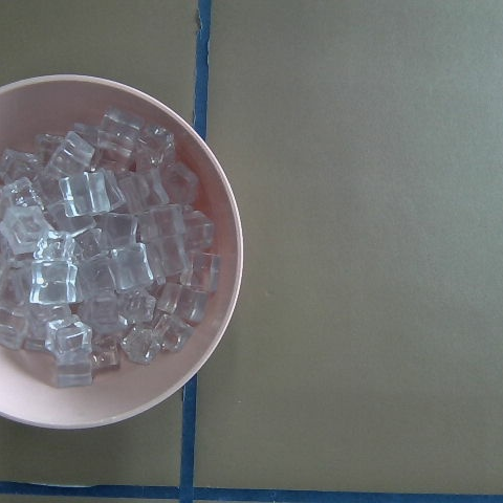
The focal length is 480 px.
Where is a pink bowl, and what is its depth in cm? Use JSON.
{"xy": [5, 381], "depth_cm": 30.3}
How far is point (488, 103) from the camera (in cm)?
37.2
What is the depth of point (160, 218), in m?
0.31
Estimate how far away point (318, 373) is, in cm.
37.5
